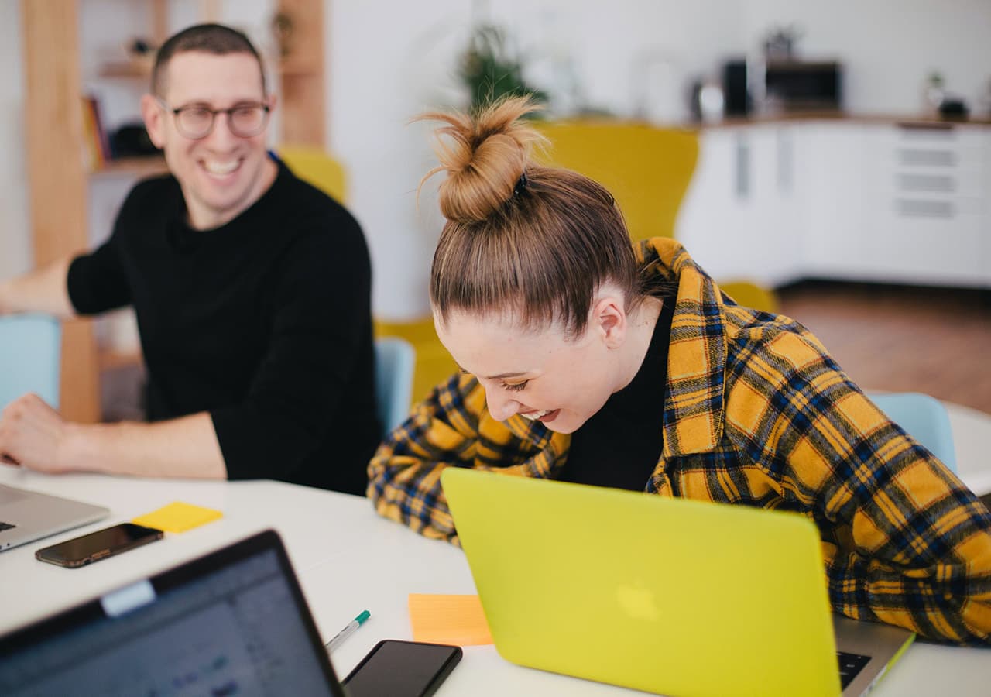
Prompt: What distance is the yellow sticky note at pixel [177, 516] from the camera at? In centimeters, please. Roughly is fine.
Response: Close to 181 cm.

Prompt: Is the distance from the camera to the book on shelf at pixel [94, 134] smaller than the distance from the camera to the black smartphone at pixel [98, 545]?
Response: No

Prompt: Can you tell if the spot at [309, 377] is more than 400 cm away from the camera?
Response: No

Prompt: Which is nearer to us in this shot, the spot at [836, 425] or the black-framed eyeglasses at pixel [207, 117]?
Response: That would be the spot at [836, 425].

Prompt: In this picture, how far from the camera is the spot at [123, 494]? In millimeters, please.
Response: Estimated at 1892 mm.

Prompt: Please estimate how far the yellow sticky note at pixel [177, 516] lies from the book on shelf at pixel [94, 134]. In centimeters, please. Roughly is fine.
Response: Around 181 cm, point to point.

